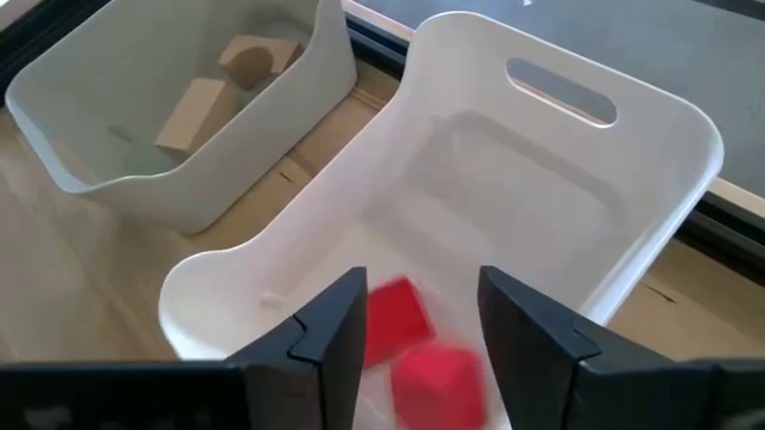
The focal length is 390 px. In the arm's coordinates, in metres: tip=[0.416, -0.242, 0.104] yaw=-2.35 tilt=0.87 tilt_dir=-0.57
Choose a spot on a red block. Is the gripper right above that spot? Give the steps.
Red block: at (399, 329)
Spot straight below the gripper: (460, 344)
Offset right in the picture: about -0.027 m
Offset up in the picture: about 0.004 m
Picture right, in the arm's axes = (cos(yaw), sin(yaw)) = (cos(-2.35), sin(-2.35)) = (-0.703, -0.711)
Picture up, in the arm's axes = (-sin(yaw), cos(yaw)) = (0.711, -0.703)
Move = offset right * picture right + offset up * picture up = -0.027 * (-0.703, -0.711) + 0.004 * (0.711, -0.703) = (0.022, 0.016) m
New position = tip + move = (0.416, -0.242) + (0.022, 0.016) = (0.438, -0.226) m
Distance to move = sqrt(0.022^2 + 0.016^2) = 0.027 m
Lined up (within 0.02 m)? 0.027 >= 0.02, so no
